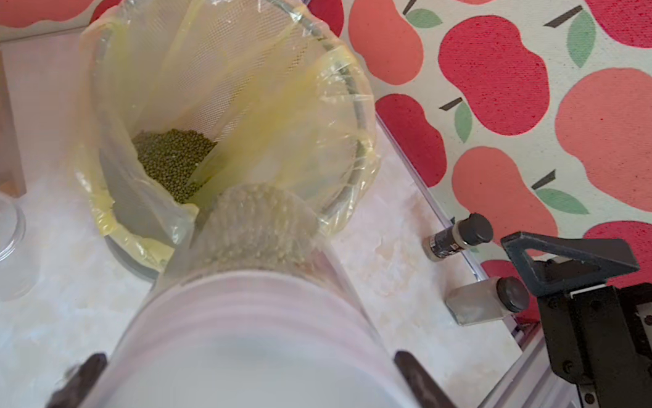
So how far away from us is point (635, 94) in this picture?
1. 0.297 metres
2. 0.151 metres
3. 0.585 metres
3

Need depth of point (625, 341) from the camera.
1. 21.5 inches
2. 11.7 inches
2

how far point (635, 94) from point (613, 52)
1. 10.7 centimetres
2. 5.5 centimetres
2

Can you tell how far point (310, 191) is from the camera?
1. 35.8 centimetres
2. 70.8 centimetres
1

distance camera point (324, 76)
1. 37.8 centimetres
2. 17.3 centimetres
1

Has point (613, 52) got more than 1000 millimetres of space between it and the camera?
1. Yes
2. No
2

